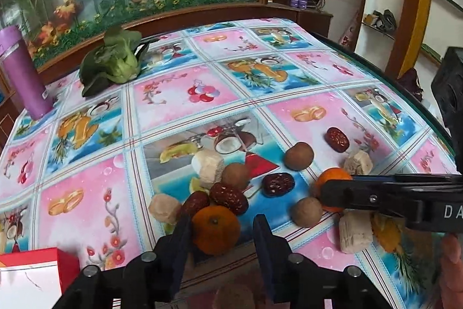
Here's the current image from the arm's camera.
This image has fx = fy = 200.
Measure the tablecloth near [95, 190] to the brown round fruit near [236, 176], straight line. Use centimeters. 13.3 centimeters
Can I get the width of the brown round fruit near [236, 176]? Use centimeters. 2.1 centimeters
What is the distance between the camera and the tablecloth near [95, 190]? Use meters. 0.161 meters
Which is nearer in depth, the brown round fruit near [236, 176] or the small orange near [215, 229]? the small orange
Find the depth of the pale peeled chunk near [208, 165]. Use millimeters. 147 millimeters
